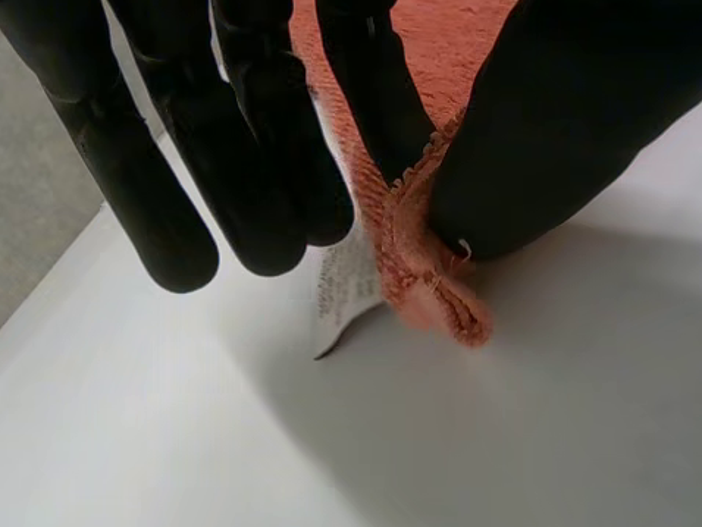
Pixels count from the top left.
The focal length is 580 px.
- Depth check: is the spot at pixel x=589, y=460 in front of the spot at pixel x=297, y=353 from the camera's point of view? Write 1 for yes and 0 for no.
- 1
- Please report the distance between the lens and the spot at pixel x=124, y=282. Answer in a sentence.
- It's roughly 33.7 cm from the lens.
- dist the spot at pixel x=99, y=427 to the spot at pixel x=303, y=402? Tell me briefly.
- About 12.2 cm apart.
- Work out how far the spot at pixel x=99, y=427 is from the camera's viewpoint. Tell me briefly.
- About 22.9 cm from the camera.
